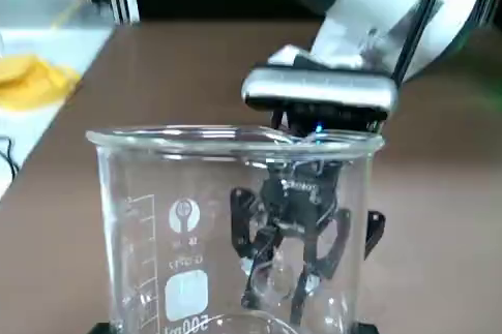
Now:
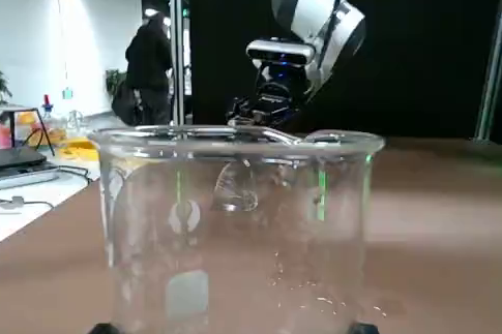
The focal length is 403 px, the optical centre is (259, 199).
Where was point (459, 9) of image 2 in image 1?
out of view
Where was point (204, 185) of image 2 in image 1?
moved
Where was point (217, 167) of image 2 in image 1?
moved
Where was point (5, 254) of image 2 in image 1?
out of view
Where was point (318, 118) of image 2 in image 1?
[292, 2]
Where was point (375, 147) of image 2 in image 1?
moved
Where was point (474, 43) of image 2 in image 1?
out of view
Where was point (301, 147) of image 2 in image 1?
moved
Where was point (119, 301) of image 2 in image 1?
moved
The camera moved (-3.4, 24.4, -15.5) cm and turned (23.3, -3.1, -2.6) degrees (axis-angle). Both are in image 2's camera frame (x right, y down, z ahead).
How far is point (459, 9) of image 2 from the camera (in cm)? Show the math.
Match in image 1: out of view, so can't triangulate
Estimated depth ≈ 139.3 cm
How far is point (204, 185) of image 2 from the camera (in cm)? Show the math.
Match in image 1: it moved, so can't triangulate
Estimated depth ≈ 14.6 cm
